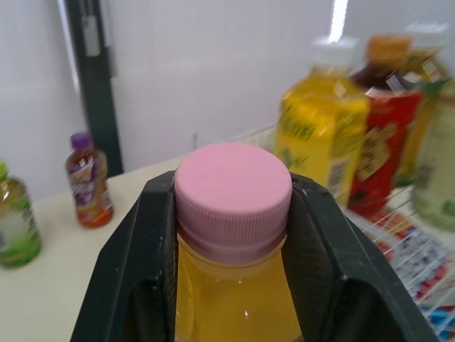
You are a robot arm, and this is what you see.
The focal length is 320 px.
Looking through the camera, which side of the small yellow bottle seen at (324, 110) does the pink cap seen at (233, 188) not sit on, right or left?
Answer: right
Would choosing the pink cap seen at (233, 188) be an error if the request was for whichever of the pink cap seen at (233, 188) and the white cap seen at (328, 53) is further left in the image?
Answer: no
